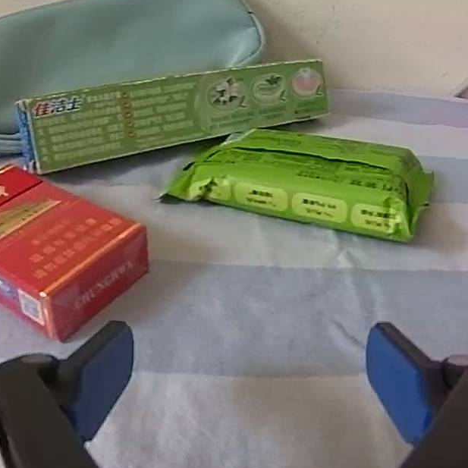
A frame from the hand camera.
Suppose the picture is drawn on a screen starting at its bottom row. Which shows up first, the green wipes pack or the teal pouch?
Answer:
the green wipes pack
Measuring x from the photo's centre, increasing to the right, is the teal pouch's horizontal error negative or positive?
Answer:
negative
With 12 o'clock as straight ahead, which is closer to the direction of the teal pouch for a viewer at the camera looking where it looks: 3 o'clock or 9 o'clock?
Answer:
9 o'clock
Which is nearer to bumping into the top border of the picture: the green wipes pack or the teal pouch?
Answer:
the teal pouch
